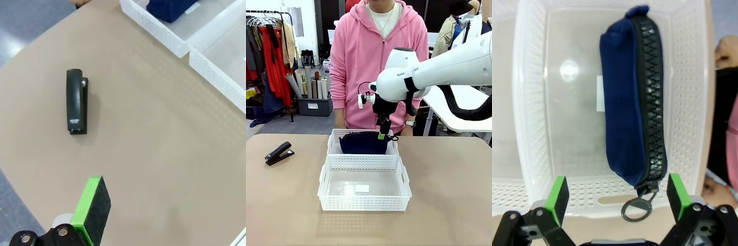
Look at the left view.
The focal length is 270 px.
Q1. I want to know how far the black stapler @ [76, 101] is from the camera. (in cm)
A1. roughly 47.1 centimetres

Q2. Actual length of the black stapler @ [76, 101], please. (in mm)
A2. roughly 119 millimetres

